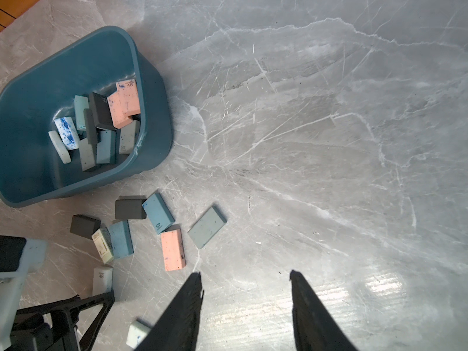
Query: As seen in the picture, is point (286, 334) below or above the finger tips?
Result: Below
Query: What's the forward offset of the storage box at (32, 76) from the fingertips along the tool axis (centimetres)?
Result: Approx. 22.2 cm
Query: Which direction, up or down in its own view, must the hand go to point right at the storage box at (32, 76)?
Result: Up
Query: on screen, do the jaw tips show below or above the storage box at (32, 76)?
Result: Below
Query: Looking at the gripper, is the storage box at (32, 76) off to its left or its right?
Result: Left
